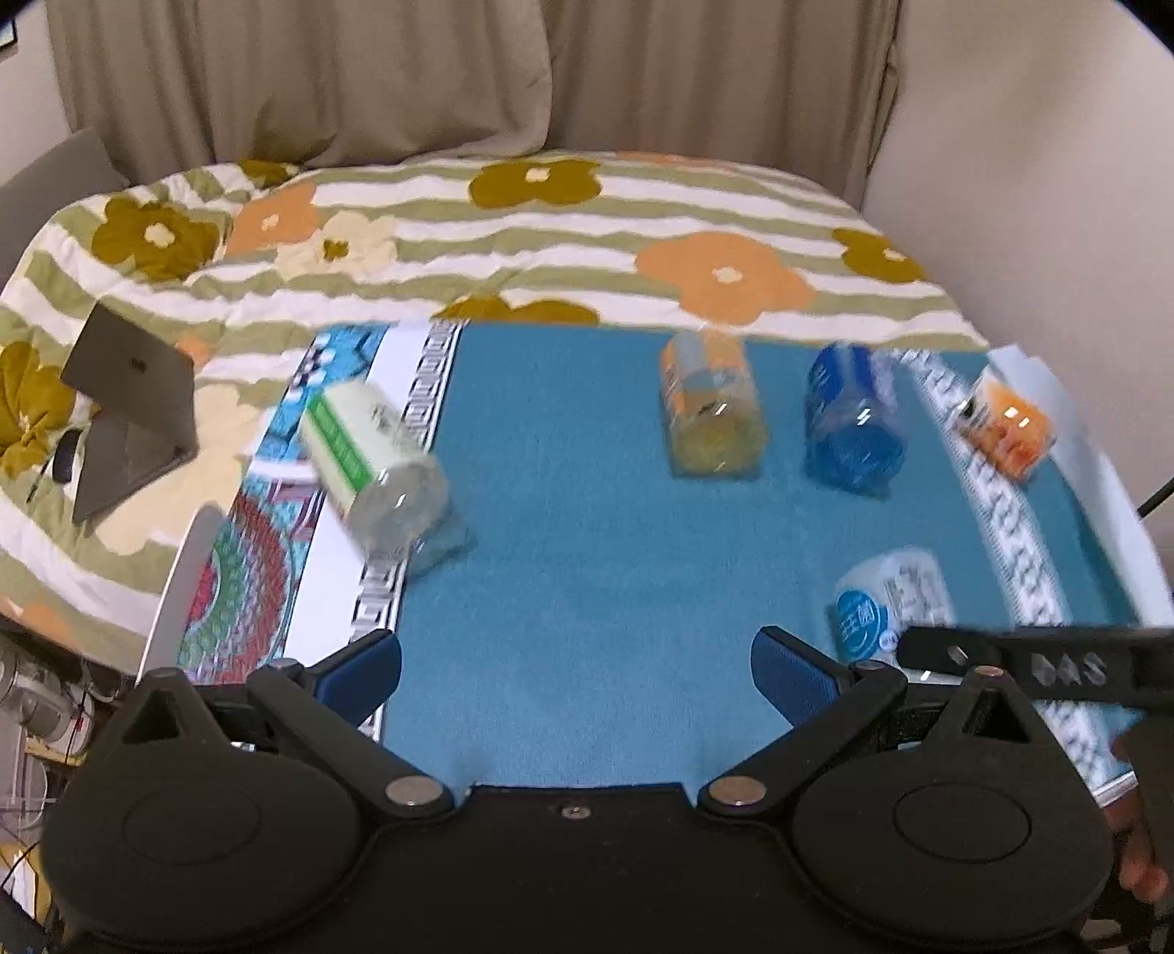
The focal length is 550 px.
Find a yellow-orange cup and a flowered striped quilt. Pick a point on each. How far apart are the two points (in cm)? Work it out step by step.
Yellow-orange cup: pixel (709, 412), depth ~ 29.1 cm
Flowered striped quilt: pixel (514, 243), depth ~ 82.8 cm
Offset across the image ~ 42.6 cm
Depth offset = 82.8 - 29.1 = 53.7 cm
Total distance = sqrt(offset across the image**2 + depth offset**2) = sqrt(42.6**2 + 53.7**2) = 68.5 cm
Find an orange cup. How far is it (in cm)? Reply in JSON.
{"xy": [1006, 426], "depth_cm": 32.1}
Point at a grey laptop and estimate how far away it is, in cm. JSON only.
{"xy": [129, 412], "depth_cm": 49.2}
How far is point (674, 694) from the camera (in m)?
0.26
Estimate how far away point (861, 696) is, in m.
0.08
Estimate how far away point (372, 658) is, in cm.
12.0
